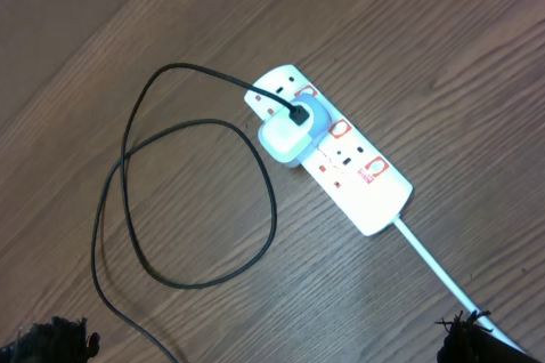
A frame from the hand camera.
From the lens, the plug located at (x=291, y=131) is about 13.8 in away.
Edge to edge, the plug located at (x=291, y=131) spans 2.7 in.
